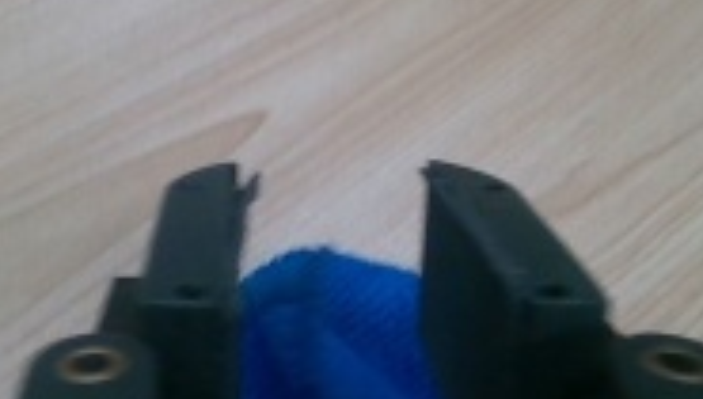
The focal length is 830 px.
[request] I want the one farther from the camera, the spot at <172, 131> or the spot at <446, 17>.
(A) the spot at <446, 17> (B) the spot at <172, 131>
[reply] A
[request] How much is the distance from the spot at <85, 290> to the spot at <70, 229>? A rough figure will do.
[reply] 13 millimetres
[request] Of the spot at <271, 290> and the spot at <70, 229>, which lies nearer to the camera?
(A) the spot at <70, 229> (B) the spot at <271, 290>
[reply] B
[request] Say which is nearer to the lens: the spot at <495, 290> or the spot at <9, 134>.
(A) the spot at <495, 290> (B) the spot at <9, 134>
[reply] A
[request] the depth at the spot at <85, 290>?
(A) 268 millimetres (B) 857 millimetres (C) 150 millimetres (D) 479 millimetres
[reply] C
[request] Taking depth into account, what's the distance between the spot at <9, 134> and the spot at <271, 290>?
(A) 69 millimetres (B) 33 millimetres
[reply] A
